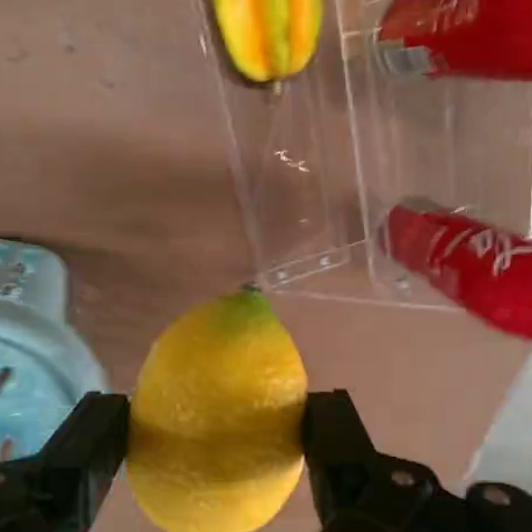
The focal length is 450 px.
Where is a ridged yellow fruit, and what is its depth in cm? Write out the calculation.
Location: (270, 19)
Edges: (220, 30), (319, 30)
Apparent size = 319 - 220 = 99 px
Actual size ≈ 6.5 cm
Distance from the camera = focal length * actual size / apparent size = 450 * 6.5 / 99 = 29.5 cm
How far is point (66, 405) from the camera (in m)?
0.202
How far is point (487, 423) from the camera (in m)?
0.562
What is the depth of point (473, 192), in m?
0.429
